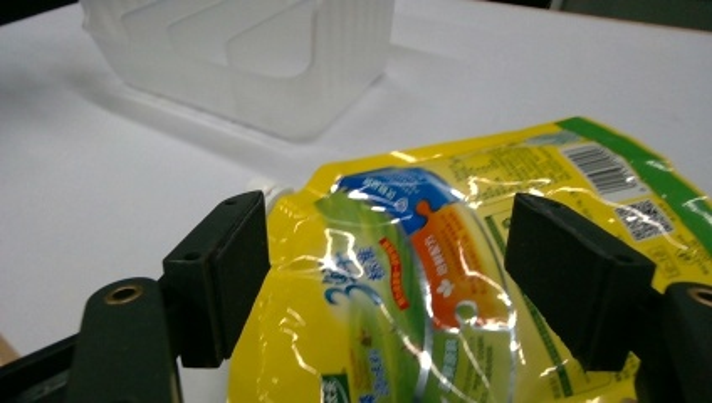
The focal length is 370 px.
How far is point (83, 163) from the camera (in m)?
0.249
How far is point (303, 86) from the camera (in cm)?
21.9
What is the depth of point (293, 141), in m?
0.256
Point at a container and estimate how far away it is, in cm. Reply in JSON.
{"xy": [267, 62], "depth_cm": 29.1}
